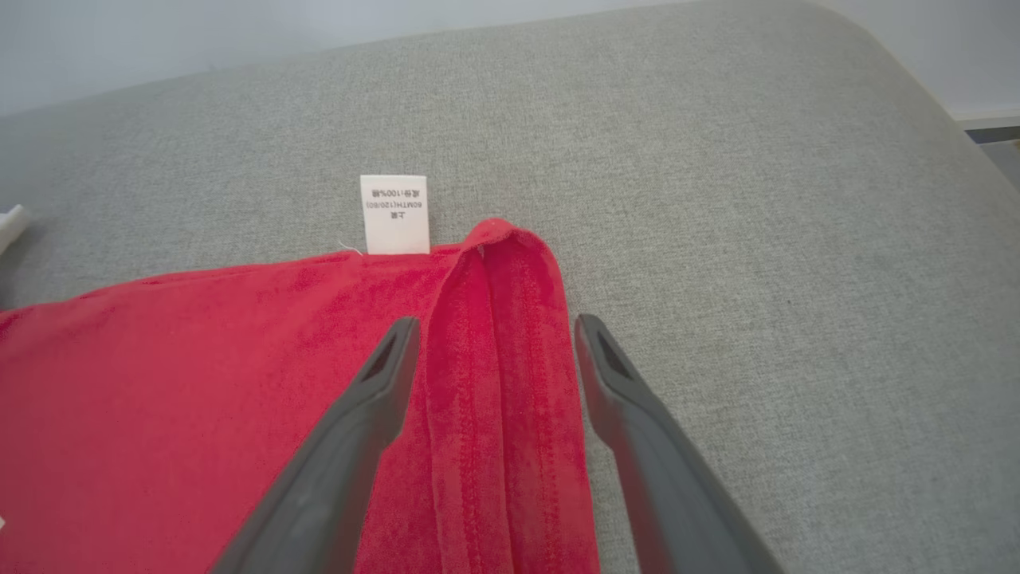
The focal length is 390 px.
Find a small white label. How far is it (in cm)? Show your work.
Pixel: (394, 194)
Edge pixels: (393, 175), (397, 253)
Apparent span = √((397 - 393)² + (253 - 175)²) = 78 px
Real span ≈ 3.1 cm
Depth = focal length · real span / apparent span = 390 · 3.1 / 78 = 15.5 cm
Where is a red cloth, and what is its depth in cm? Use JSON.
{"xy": [175, 373], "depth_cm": 15.4}
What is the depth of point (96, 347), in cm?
16.0
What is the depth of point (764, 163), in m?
0.20
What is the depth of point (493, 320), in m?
0.16
